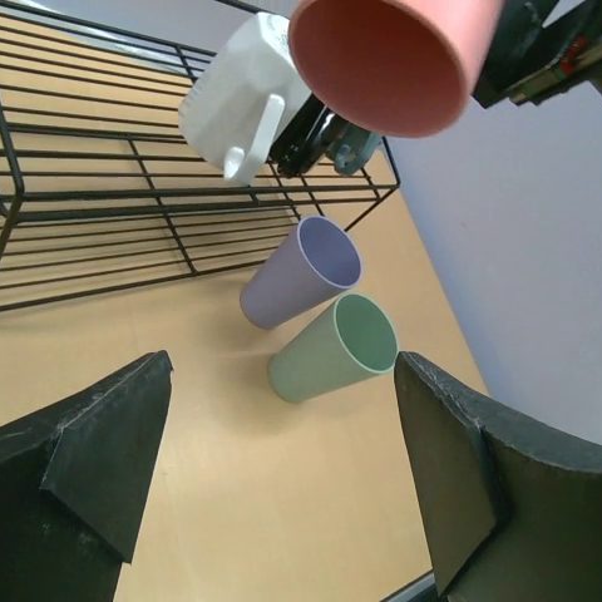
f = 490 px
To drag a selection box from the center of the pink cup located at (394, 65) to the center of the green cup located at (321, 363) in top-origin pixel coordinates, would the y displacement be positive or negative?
positive

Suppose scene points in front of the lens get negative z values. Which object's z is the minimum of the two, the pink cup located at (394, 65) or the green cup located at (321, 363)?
the green cup

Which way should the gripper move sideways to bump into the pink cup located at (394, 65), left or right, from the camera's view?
right

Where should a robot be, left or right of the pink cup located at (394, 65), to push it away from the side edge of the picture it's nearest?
right

